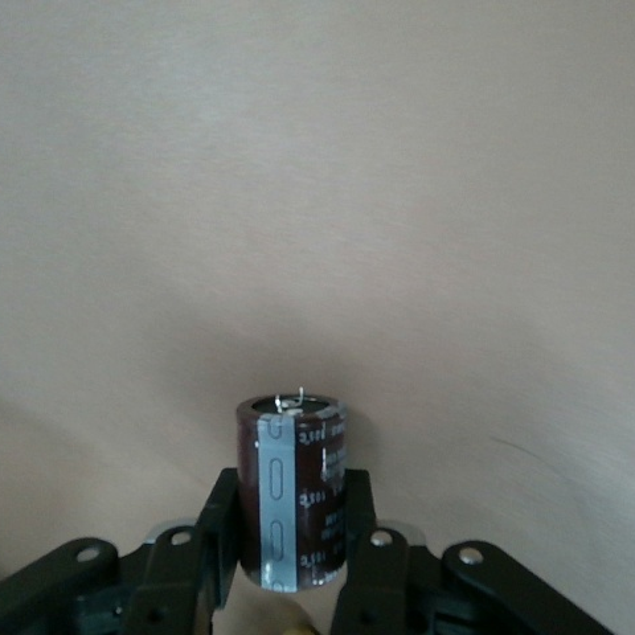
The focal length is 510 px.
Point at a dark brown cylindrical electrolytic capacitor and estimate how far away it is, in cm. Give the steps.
Pixel: (290, 435)
Opposite edges: (240, 492), (343, 489)
Span in the image = sqrt((343 - 240)^2 + (492 - 489)^2) = 103 px
Real span ≈ 2.7 cm
Distance from the camera = focal length * real span / span in the image = 510 * 2.7 / 103 = 13.4 cm
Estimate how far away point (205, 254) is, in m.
0.17
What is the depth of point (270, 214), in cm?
16.7
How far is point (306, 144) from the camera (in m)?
0.16
